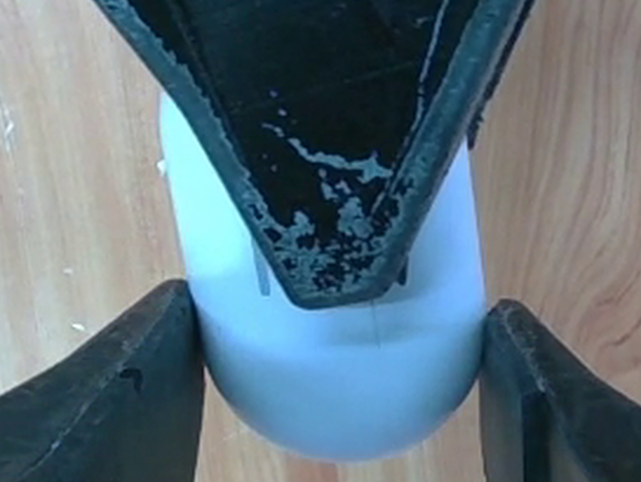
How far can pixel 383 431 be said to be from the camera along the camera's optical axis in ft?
0.436

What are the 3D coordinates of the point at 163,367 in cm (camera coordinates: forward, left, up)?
(12.3, 1.9, -1.5)

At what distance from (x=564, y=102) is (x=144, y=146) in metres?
0.114

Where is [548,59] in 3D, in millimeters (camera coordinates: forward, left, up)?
(271, -63, 50)

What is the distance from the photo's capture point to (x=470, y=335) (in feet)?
0.433

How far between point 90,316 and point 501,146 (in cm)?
11.9

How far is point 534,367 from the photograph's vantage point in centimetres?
10.9

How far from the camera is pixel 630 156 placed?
0.904ft

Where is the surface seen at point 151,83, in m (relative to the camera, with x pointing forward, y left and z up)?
(0.265, 0.044, 0.041)

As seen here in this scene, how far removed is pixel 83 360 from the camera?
4.60 inches

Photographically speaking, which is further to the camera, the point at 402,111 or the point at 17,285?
the point at 17,285

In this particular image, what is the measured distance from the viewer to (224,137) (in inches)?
4.08

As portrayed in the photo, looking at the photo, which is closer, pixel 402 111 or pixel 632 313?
pixel 402 111

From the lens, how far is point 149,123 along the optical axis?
0.266 metres

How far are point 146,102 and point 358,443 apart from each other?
15.4 cm

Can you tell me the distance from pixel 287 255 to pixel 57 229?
170 mm

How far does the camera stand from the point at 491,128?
0.893 ft

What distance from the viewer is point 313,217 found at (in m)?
0.107

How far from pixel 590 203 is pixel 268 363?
0.554 feet

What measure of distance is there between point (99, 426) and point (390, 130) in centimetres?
3.9

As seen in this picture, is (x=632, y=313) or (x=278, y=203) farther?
(x=632, y=313)
